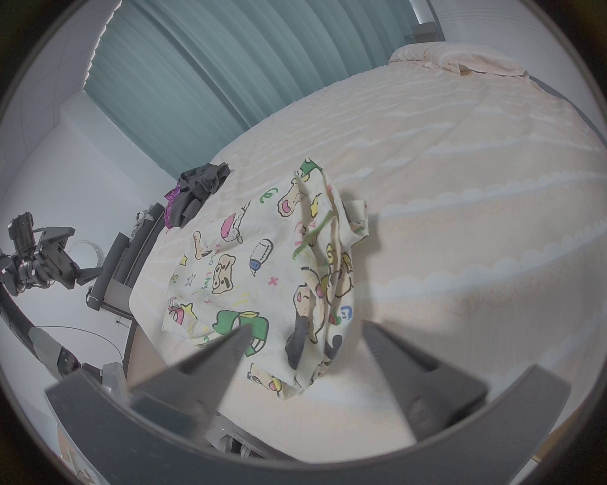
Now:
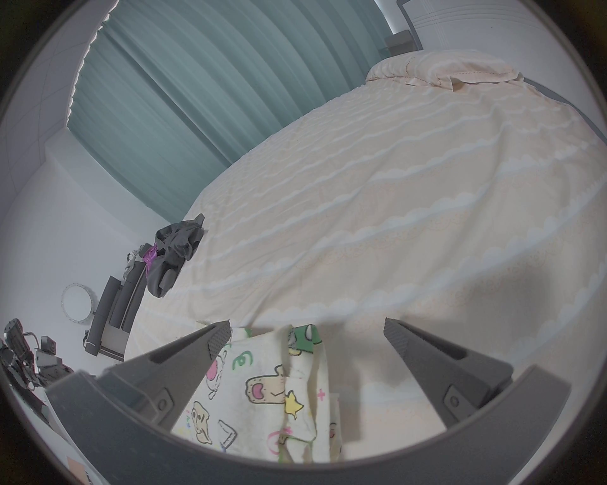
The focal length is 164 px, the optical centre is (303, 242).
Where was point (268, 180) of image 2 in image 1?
[297, 127]
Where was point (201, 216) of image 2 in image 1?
[225, 163]
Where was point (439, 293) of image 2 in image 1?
[428, 157]
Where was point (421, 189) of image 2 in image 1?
[418, 119]
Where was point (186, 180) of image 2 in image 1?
[203, 143]
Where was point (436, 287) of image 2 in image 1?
[426, 155]
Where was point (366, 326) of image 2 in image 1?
[381, 175]
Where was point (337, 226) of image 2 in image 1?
[358, 138]
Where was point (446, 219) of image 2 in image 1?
[433, 130]
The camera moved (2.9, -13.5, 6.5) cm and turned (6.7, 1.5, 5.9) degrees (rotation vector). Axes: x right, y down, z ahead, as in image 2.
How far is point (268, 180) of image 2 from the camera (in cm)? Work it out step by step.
Match in image 1: (297, 127)
Lens distortion: too large to triangulate
Depth by eye ≈ 42.8 cm
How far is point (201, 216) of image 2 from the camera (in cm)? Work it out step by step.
Match in image 1: (225, 163)
Lens distortion: too large to triangulate
Depth by eye ≈ 66.2 cm
